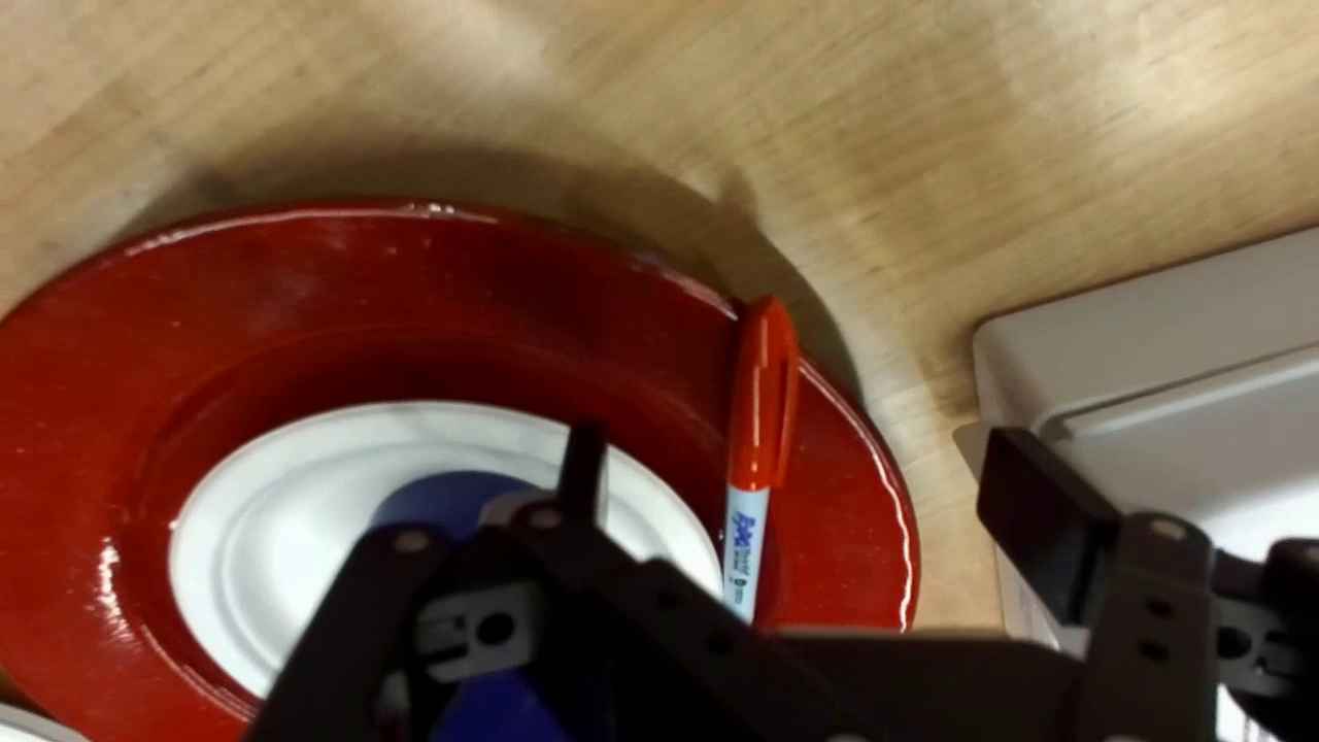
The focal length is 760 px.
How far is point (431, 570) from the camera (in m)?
0.103
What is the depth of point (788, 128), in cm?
15.8
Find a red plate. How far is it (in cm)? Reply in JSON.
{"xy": [309, 277], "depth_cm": 15.2}
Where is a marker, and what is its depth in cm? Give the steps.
Pixel: (754, 454)
Edge pixels: (728, 456), (786, 462)
Apparent size = sqrt((786 - 728)**2 + (462 - 456)**2) = 58 px
True size ~ 1.4 cm
Distance = focal length * true size / apparent size = 760 * 1.4 / 58 = 18.3 cm
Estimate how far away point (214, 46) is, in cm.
14.5
